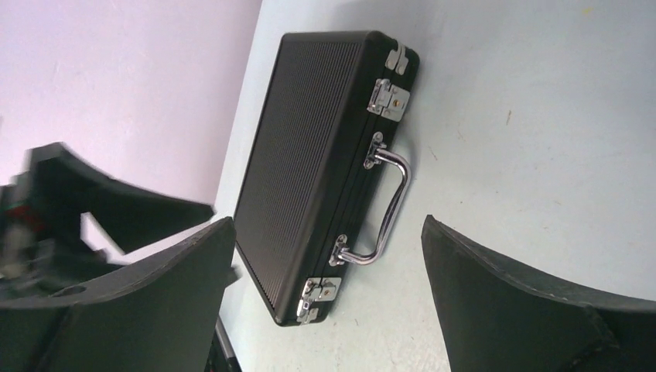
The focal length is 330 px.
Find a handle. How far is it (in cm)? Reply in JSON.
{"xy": [379, 155], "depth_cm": 30.4}
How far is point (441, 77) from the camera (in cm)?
29.0
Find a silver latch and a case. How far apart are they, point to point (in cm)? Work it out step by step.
Silver latch: at (390, 97), depth ≈ 29.4 cm
Case: at (345, 73), depth ≈ 30.0 cm
Offset in the image plane ≈ 4.6 cm
Depth offset = 30.0 - 29.4 = 0.6 cm
Straight-line distance = √(offset in the image plane² + depth offset²) = √(4.6² + 0.6²) = 4.6 cm
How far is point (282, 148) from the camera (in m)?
0.385
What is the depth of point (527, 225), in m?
0.217
